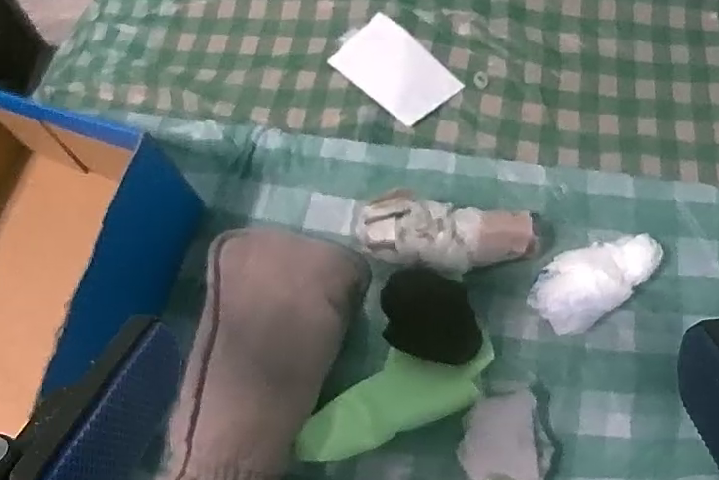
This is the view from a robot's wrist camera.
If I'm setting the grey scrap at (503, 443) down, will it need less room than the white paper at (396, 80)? yes
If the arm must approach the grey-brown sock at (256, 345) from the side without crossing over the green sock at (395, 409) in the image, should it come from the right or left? left
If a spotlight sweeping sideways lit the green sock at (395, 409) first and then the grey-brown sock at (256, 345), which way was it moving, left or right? left
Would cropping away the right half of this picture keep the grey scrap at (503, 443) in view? no
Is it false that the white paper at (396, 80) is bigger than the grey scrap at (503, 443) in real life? no
